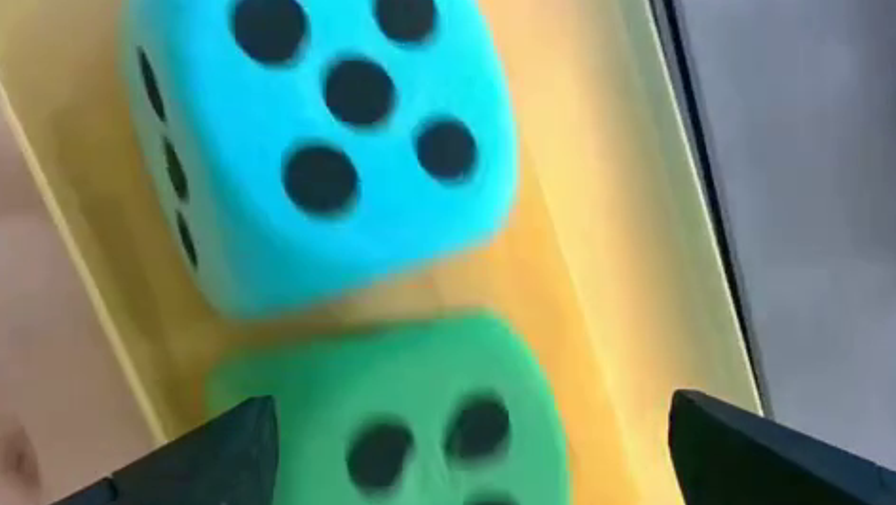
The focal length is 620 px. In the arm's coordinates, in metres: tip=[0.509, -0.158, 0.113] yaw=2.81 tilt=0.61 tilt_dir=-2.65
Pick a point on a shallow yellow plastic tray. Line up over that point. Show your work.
Shallow yellow plastic tray: at (623, 211)
Going straight down, the gripper lands at: (407, 414)
Error right in the picture ≈ 0.144 m
Error up in the picture ≈ 0.083 m
Picture right, in the arm's axes = (cos(yaw), sin(yaw)) = (cos(2.81), sin(2.81)) = (-0.946, 0.326)
Picture up, in the arm's axes = (-sin(yaw), cos(yaw)) = (-0.326, -0.946)
Move = error right * picture right + error up * picture up = 0.144 * (-0.946, 0.326) + 0.083 * (-0.326, -0.946) = (-0.163, -0.032) m
New position = tip + move = (0.509, -0.158) + (-0.163, -0.032) = (0.346, -0.190) m
Length of the move = sqrt((-0.163)^2 + (-0.032)^2) = 0.166 m
Lined up already (within 0.02 m)? 0.166 >= 0.02, so no
